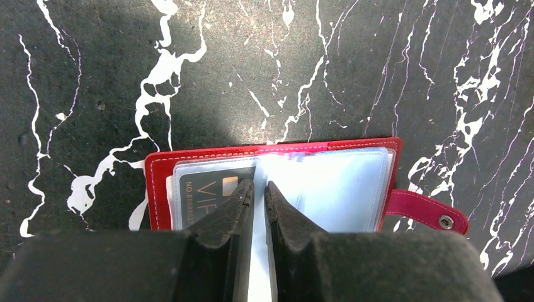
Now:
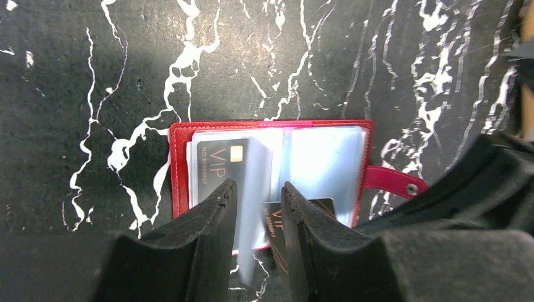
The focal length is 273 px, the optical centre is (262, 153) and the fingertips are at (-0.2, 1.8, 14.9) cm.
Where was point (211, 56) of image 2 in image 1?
[196, 67]
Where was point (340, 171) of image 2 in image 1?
[360, 202]
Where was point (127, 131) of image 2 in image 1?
[90, 166]
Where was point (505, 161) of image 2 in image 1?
out of view
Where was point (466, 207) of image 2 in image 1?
out of view
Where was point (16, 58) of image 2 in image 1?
out of view
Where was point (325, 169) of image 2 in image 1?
[342, 201]
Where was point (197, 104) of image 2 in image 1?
[179, 128]
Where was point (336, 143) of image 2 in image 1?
[356, 170]
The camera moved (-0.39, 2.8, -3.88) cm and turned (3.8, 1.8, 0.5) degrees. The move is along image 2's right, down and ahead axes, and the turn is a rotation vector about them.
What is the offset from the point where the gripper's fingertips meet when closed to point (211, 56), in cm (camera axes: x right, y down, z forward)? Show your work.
In image 1: (196, 67)
Lens distortion: small
Without the rotation = (196, 67) rotated by (-3.8, -1.8, -0.5) degrees = (187, 87)
Shift in y = 87 - 56 = 31 px
Pixels from centre = 87 - 153 = -66 px
Depth = (focal length * move down - pixels from centre * move ahead) / shift = (273 * 2.8 - (-66) * (-3.88)) / 31 = (764.4 - 256.08) / 31 = 508.32 / 31 = 16.4 cm
Right of the camera = (x - centre x) * depth / focal length = (211 - 262) * 16.4 / 273 = -3.1 cm
Down from the camera = (y - centre y) * depth / focal length = (56 - 153) * 16.4 / 273 = -5.8 cm
From the fingertips = (right, down, depth) - fingertips = (-3.1, -5.8, 16.4) - (-0.2, 1.8, 14.9) = (-2.9, -7.6, 1.5) cm
If I closed now, would that point be between the fingertips? no
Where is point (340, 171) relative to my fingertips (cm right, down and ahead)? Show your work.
In image 1: (360, 202)
Lens distortion: small
Without the rotation = (360, 202) rotated by (-3.8, -1.8, -0.5) degrees = (352, 219)
Shift in y = 219 - 171 = 48 px
Pixels from centre = 219 - 153 = 66 px
Depth = (focal length * move down - pixels from centre * move ahead) / shift = (273 * 2.8 - 66 * (-3.88)) / 48 = (764.4 - (-256.08)) / 48 = 1020.48 / 48 = 21.3 cm
Right of the camera = (x - centre x) * depth / focal length = (340 - 262) * 21.3 / 273 = 6.1 cm
Down from the camera = (y - centre y) * depth / focal length = (171 - 153) * 21.3 / 273 = 1.4 cm
From the fingertips = (right, down, depth) - fingertips = (6.1, 1.4, 21.3) - (-0.2, 1.8, 14.9) = (6.3, -0.4, 6.4) cm
If I closed now, would that point be between the fingertips? no
